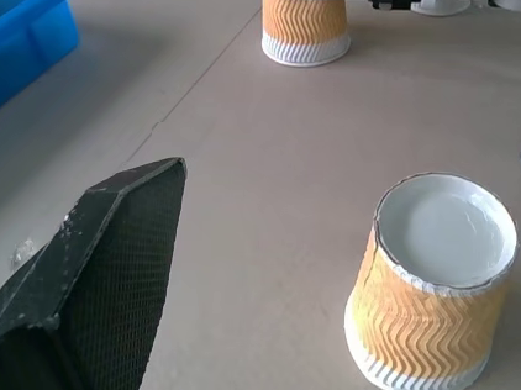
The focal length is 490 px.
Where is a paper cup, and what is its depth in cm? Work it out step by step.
Pixel: (424, 307)
Opposite edges: (361, 268), (502, 305)
Span in the image = sqrt((502 - 361)**2 + (305 - 268)**2) = 146 px
True span ~ 5.7 cm
Depth = focal length * true span / span in the image = 490 * 5.7 / 146 = 19.1 cm
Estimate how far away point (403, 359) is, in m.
0.202
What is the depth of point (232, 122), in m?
0.345
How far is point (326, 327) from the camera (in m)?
0.238
